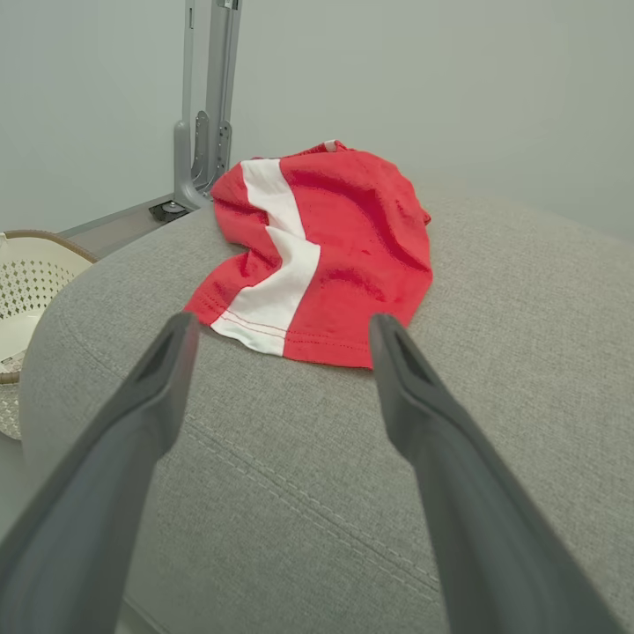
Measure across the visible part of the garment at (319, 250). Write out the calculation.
True size ≈ 15.8 cm
Opposite edges: (222, 230), (431, 275)
Size in the image = sqrt((431 - 222)^2 + (275 - 230)^2) = 214 px
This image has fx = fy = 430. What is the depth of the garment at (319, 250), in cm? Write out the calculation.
Depth = focal length * true size / size in the image = 430 * 15.8 / 214 = 31.7 cm
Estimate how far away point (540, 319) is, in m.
0.285
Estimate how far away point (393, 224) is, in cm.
30.7
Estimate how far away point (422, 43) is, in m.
0.676
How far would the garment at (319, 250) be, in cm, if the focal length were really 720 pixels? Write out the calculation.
Depth = focal length * true size / size in the image = 720 * 15.8 / 214 = 53.2 cm
